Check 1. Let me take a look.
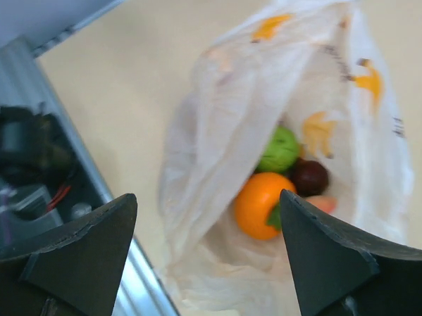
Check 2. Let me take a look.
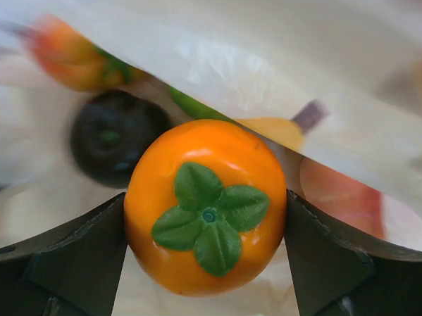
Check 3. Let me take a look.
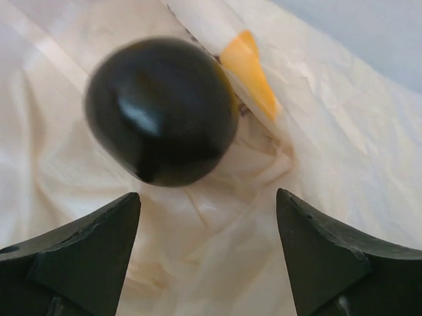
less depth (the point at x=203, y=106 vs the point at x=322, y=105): the point at x=203, y=106
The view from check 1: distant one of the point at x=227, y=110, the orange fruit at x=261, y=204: the orange fruit at x=261, y=204
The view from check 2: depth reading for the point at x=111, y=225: 0.118 meters
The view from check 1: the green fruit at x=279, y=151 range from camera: 0.341 meters
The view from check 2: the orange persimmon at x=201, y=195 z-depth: 0.112 meters
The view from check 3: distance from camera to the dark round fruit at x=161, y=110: 0.102 meters
